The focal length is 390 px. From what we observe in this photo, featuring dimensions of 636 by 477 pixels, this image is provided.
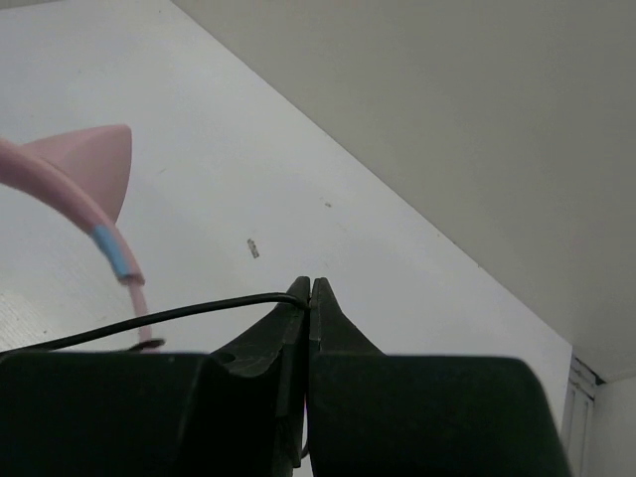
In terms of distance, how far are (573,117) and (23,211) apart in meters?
0.710

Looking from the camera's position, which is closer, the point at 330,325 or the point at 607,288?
the point at 330,325

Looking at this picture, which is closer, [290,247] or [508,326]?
[290,247]

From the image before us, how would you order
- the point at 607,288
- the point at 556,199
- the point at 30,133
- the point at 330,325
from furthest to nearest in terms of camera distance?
1. the point at 607,288
2. the point at 556,199
3. the point at 30,133
4. the point at 330,325

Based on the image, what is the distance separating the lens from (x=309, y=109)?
755 millimetres

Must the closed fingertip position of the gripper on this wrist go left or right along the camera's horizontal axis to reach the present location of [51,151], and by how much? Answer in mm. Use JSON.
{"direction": "left", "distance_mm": 111}

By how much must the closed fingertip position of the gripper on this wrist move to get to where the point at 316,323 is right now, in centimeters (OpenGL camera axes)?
(0.3, -0.3, 5.3)

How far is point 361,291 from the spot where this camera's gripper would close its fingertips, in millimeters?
459

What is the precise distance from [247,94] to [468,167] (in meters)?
0.420

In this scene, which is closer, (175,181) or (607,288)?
(175,181)

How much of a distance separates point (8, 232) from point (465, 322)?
2.139 ft

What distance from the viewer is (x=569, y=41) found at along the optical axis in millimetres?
480

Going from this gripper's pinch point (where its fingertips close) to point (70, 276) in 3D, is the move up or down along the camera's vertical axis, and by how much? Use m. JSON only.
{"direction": "down", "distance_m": 0.028}

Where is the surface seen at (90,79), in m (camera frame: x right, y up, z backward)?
(-0.364, 0.240, -0.595)

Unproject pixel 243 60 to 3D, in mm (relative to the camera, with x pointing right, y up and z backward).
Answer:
(-164, 348, -770)

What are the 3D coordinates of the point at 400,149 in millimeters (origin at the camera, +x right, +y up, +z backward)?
(133, 154, -698)

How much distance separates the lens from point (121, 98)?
23.63 inches

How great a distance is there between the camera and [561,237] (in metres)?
0.628

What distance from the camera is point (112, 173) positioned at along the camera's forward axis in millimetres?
184

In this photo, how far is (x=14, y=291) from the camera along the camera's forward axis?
1.342 ft

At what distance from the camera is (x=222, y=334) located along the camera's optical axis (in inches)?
18.79

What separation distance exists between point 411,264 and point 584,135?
0.315 meters

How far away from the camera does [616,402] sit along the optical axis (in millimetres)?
696

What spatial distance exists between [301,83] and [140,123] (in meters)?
0.298

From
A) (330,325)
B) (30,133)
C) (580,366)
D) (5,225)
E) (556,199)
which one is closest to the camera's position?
(330,325)

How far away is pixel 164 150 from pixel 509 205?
1.827ft

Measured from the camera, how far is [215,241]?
0.540 meters
